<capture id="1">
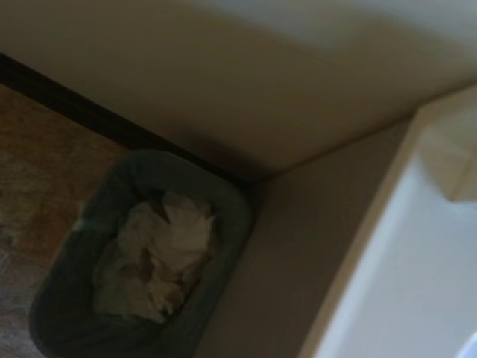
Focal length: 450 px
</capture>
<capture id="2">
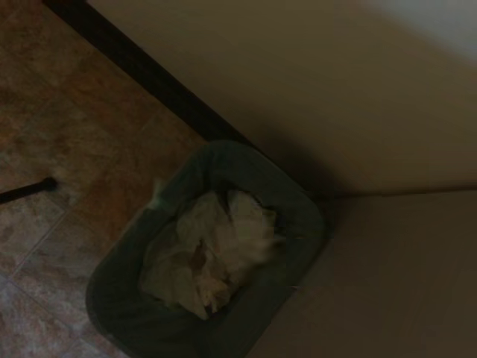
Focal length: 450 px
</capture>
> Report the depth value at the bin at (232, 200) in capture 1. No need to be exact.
The camera is 785 millimeters from the bin at (232, 200) in capture 1.
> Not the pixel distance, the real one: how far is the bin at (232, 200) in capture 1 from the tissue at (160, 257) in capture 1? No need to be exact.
Straight line: 255 millimeters.
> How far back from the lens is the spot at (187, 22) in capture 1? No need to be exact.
Approximately 438 millimeters.
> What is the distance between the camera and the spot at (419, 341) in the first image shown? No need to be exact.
That's 328 millimeters.
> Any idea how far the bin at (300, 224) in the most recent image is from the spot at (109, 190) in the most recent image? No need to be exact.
It's about 545 millimeters.
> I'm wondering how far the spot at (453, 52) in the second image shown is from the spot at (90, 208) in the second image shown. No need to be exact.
My estimate is 954 millimeters.
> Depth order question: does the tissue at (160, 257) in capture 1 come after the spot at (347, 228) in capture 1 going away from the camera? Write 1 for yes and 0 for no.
1
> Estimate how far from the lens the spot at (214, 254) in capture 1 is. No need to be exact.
It's 906 millimeters away.
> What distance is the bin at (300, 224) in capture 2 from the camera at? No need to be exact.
Somewhere near 800 millimeters.
